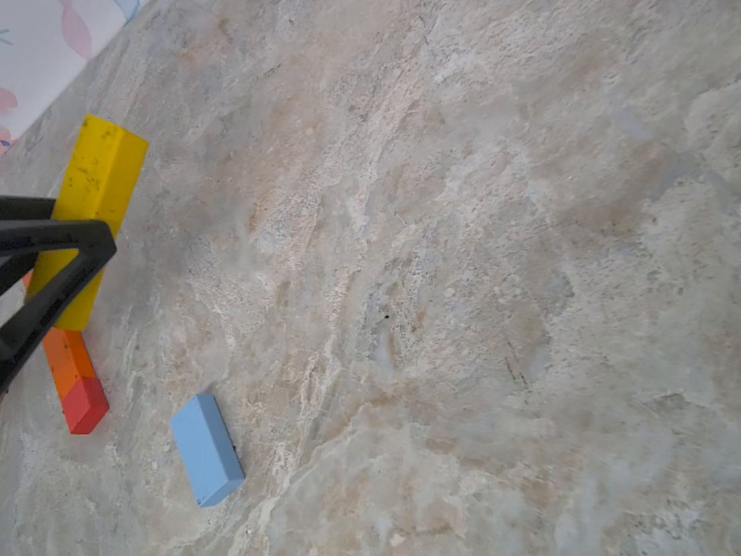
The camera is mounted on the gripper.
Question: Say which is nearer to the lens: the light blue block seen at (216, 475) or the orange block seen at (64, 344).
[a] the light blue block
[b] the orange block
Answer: a

